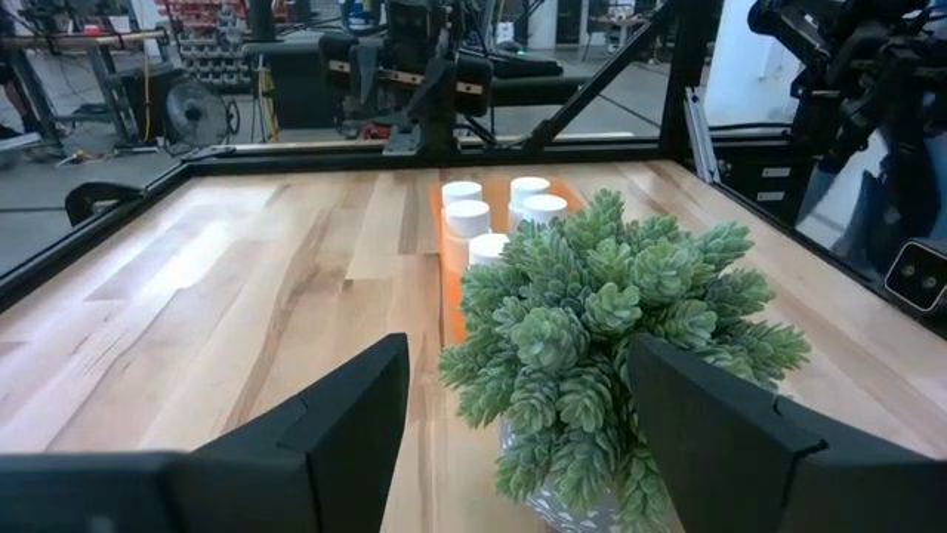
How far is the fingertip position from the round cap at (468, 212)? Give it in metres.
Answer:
0.201
